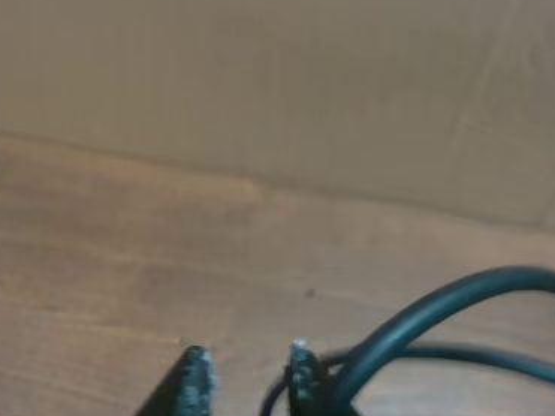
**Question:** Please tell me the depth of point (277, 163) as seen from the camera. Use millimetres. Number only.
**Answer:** 669

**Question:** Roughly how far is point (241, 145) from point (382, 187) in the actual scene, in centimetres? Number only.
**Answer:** 20

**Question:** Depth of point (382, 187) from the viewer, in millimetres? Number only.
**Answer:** 658

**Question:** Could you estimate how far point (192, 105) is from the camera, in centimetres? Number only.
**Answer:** 63

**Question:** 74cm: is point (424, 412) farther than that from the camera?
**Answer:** No

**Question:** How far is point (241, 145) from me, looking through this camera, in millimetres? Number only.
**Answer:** 661

